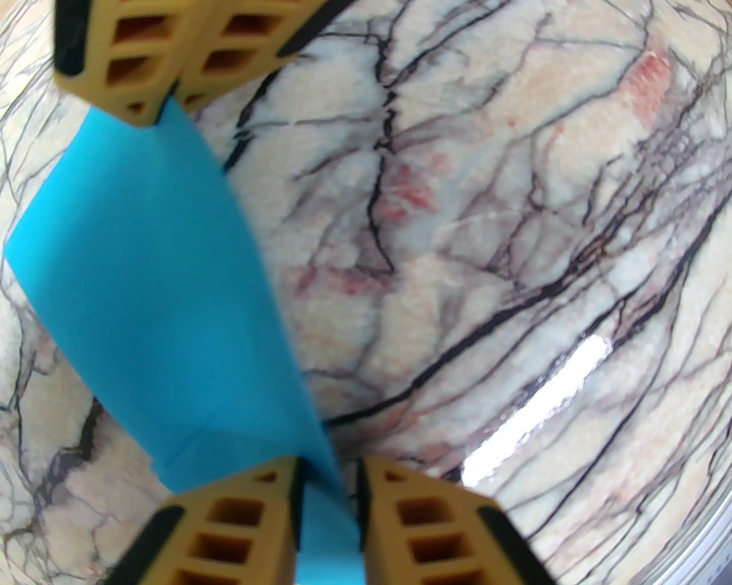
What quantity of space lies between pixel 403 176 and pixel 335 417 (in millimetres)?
80

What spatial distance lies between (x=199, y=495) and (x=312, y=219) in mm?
87

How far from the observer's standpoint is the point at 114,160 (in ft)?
0.403

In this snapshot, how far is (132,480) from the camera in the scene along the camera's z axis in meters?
0.127

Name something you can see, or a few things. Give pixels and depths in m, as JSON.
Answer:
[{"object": "lamp glare", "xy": [537, 400], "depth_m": 0.106}]

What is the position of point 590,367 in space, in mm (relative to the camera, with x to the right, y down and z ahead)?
(88, 29, 104)

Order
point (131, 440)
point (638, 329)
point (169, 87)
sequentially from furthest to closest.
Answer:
point (131, 440) > point (638, 329) > point (169, 87)

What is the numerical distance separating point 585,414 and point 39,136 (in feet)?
0.926

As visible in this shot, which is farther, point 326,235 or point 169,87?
point 326,235

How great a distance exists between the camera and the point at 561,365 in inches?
4.16

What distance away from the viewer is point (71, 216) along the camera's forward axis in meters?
0.127

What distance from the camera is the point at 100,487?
130mm

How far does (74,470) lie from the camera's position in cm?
13.2

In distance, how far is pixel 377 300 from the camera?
0.116m

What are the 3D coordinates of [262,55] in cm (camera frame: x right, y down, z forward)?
(-1.4, -4.5, 6.5)

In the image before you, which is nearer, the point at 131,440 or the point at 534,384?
the point at 534,384

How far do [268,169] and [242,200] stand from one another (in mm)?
14

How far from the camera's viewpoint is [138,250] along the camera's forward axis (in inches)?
4.83
